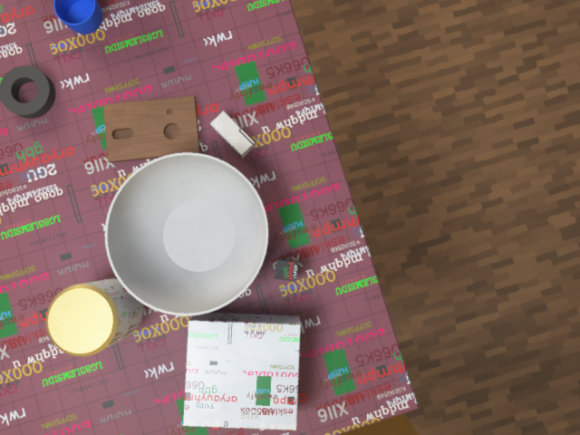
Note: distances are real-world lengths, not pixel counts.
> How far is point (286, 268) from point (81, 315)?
9 in
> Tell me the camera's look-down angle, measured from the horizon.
87°
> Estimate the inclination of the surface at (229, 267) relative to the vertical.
46°
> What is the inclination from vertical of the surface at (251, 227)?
37°
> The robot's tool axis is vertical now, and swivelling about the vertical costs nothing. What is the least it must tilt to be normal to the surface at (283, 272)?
0°
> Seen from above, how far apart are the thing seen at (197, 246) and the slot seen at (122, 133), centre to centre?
6 in
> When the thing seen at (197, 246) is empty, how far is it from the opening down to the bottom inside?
3 in
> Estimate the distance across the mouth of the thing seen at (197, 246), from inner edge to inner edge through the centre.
7 in
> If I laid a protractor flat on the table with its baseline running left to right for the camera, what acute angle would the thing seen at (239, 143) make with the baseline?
45°
